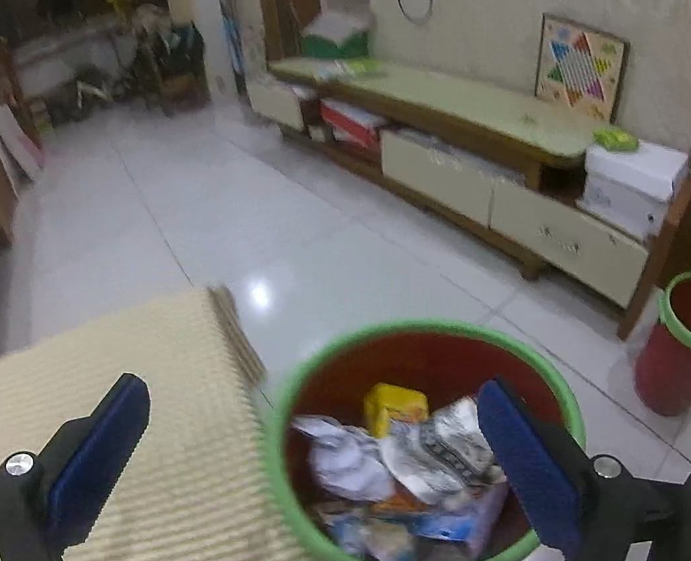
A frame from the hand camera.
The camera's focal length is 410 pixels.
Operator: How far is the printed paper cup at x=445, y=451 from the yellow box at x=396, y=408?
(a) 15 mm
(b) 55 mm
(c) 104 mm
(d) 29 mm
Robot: c
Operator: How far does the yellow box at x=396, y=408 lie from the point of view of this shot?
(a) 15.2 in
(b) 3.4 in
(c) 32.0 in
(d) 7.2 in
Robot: a
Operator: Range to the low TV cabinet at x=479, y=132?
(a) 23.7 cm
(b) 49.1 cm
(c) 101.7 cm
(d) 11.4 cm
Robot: c
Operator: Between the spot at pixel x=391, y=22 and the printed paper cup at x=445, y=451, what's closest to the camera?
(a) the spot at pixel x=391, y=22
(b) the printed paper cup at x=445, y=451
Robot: b
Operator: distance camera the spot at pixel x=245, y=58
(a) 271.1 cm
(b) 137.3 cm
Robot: a
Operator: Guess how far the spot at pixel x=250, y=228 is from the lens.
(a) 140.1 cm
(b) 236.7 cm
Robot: a
